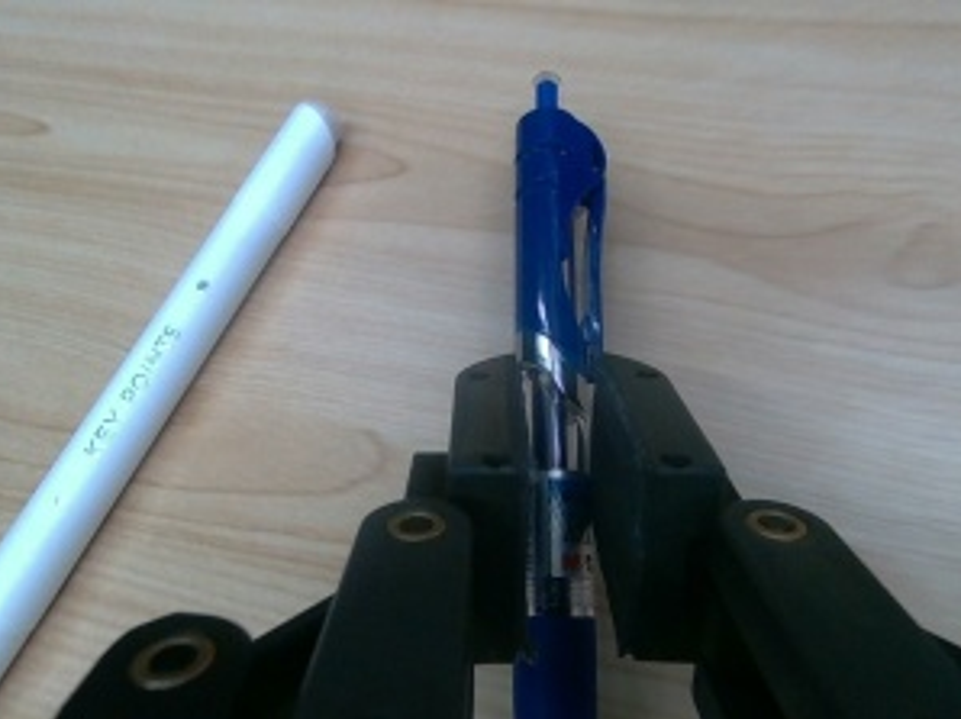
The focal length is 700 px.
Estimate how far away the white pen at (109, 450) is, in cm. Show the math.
True size ≈ 1.1 cm
Edges: (79, 430), (132, 466)
Apparent size = √((132 − 79)² + (466 − 430)²) = 64 px
Depth = focal length × true size ÷ apparent size = 700 × 1.1 ÷ 64 = 12.0 cm
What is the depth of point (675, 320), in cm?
13.2
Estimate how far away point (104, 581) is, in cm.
13.2
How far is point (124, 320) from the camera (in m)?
0.152
